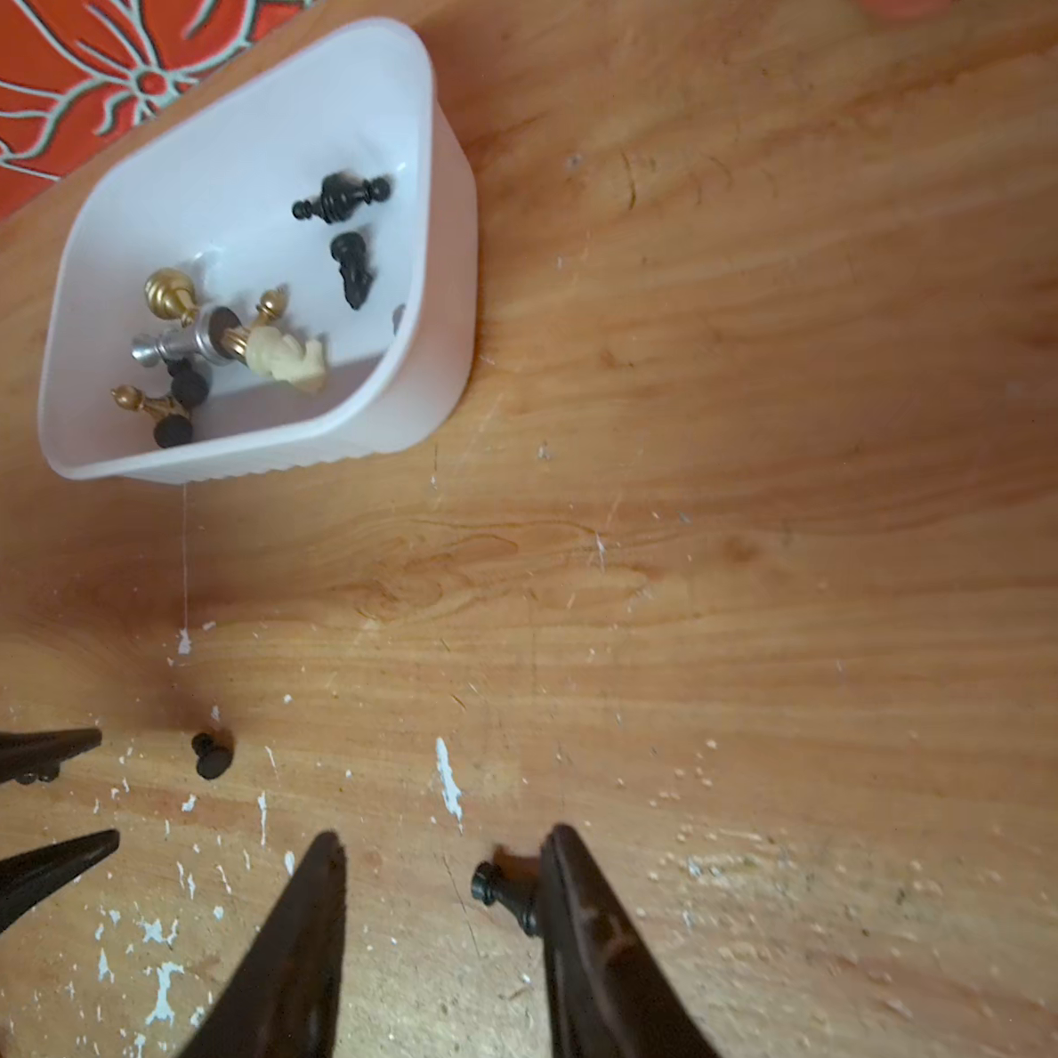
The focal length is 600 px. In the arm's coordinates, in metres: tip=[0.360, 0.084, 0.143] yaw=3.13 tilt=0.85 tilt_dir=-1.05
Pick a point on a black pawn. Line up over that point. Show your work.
Black pawn: at (213, 754)
Spot straight below the gripper: (640, 767)
Offset right in the image ≈ -0.201 m
Offset up in the image ≈ -0.006 m, after correcting for the viewing angle (in raw pixels, the point is above the landing spot)
Image right, in the arm's axes = (cos(yaw), sin(yaw)) = (cos(3.13), sin(3.13)) = (-1.000, 0.012)
Image up, in the arm's axes = (-sin(yaw), cos(yaw)) = (-0.012, -1.000)
Move = offset right × image right + offset up × image up = -0.201 × (-1.000, 0.012) + (-0.006) × (-0.012, -1.000) = (0.201, 0.004) m
Goal = tip + move = (0.360, 0.084) + (0.201, 0.004) = (0.561, 0.088) m
Length of the move = √(0.201² + 0.004²) = 0.201 m
Lined up already (within 0.02 m)? 0.201 ≥ 0.02, so no
